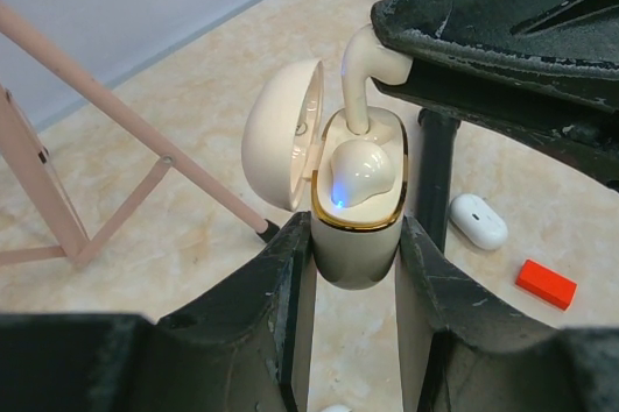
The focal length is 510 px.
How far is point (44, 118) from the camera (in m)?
0.596
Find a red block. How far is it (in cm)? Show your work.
Location: (547, 282)
Edge pixels: (519, 271), (572, 298)
Apparent size = √((572 − 519)² + (298 − 271)²) = 59 px
True size ≈ 5.2 cm
Distance = focal length × true size ÷ apparent size = 510 × 5.2 ÷ 59 = 44.9 cm
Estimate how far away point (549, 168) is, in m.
0.586
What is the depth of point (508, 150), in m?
0.602
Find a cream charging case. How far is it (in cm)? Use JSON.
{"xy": [356, 233], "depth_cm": 11.0}
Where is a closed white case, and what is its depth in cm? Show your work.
Location: (479, 221)
Edge pixels: (454, 198), (501, 245)
Apparent size = √((501 − 454)² + (245 − 198)²) = 66 px
True size ≈ 6.5 cm
Distance = focal length × true size ÷ apparent size = 510 × 6.5 ÷ 66 = 50.2 cm
